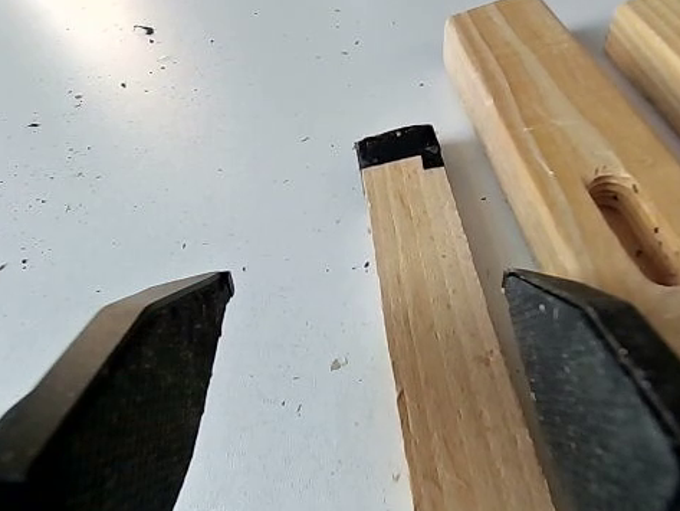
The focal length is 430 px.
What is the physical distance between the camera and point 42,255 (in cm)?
17.1

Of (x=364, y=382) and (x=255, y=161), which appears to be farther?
(x=255, y=161)

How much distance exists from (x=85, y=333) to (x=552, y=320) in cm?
7.7

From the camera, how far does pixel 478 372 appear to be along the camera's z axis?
0.358 ft

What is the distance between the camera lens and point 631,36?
170 millimetres

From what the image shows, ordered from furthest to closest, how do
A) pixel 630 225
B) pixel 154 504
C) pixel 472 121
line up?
pixel 472 121, pixel 630 225, pixel 154 504

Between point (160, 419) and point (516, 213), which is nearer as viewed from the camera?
point (160, 419)

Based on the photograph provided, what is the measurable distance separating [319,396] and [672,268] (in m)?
0.101

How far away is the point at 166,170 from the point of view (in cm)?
18.8

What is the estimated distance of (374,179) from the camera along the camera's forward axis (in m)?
0.153

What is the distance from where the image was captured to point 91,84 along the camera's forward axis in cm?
24.2

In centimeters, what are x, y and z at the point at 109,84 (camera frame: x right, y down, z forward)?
(-12.4, -9.3, 23.9)

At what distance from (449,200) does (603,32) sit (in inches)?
4.92

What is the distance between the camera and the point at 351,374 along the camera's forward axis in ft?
0.412

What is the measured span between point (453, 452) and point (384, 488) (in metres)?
0.021

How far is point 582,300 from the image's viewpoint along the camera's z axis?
70 mm

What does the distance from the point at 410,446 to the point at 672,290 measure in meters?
0.075

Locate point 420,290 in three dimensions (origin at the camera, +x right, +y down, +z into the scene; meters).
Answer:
(0.023, 0.010, 0.125)

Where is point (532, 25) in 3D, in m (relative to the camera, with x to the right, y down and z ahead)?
(0.080, -0.096, 0.179)

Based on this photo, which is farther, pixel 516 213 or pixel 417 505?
pixel 516 213

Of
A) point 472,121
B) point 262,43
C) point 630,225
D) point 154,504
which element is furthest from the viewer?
point 262,43

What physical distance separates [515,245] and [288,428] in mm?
88

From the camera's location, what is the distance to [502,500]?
9.3cm
